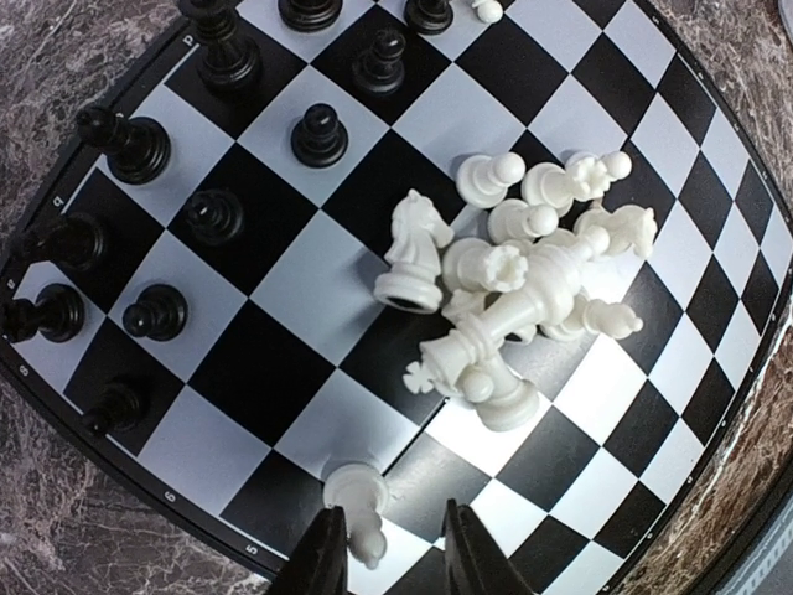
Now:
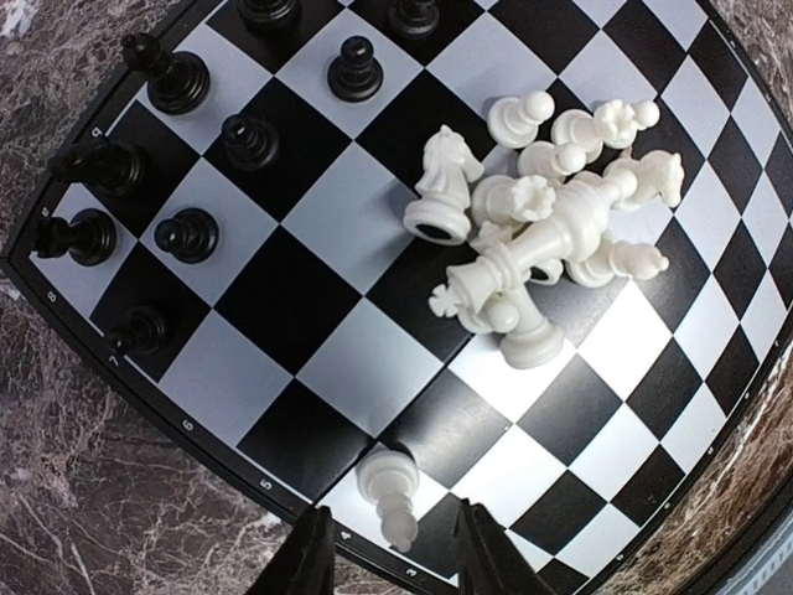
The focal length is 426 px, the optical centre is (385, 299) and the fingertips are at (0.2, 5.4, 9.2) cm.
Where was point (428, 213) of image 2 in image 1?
[398, 288]
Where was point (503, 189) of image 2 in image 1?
[474, 254]
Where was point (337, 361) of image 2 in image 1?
[314, 430]
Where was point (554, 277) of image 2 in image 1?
[528, 338]
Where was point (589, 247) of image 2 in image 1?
[562, 311]
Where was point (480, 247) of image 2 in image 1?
[452, 317]
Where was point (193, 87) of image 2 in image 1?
[154, 156]
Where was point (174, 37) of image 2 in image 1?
[132, 100]
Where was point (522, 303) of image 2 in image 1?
[496, 369]
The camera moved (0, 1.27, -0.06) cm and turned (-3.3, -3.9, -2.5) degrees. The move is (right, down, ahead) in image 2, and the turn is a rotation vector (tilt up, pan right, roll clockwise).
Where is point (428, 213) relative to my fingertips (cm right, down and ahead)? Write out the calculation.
In image 1: (398, 288)
Lens distortion: small
Without the rotation = (398, 288) rotated by (3.3, 3.9, 2.5) degrees = (428, 264)
Parallax in y = 264 - 213 = 51 px
Pixels from centre = 264 - 299 = -35 px
Depth = (focal length * move down - pixels from centre * move ahead) / parallax = (426 * 1.27 - (-35) * (-0.06)) / 51 = (541.02 - 2.1) / 51 = 538.92 / 51 = 10.6 cm
Right of the camera = (x - centre x) * depth / focal length = (428 - 385) * 10.6 / 426 = 1.1 cm
Down from the camera = (y - centre y) * depth / focal length = (213 - 299) * 10.6 / 426 = -2.1 cm
Offset = (right, down, depth) - fingertips = (1.1, -2.1, 10.6) - (0.2, 5.4, 9.2) = (0.9, -7.5, 1.4) cm
Between the fingers? no
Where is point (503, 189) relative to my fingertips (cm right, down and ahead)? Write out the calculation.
In image 1: (474, 254)
Lens distortion: too large to triangulate
Estimated depth ~ 11.1 cm
Right of the camera ~ 3.2 cm
Down from the camera ~ -3.0 cm
Offset = (right, down, depth) - fingertips = (3.2, -3.0, 11.1) - (0.2, 5.4, 9.2) = (3.0, -8.4, 1.9) cm
Between the fingers? no
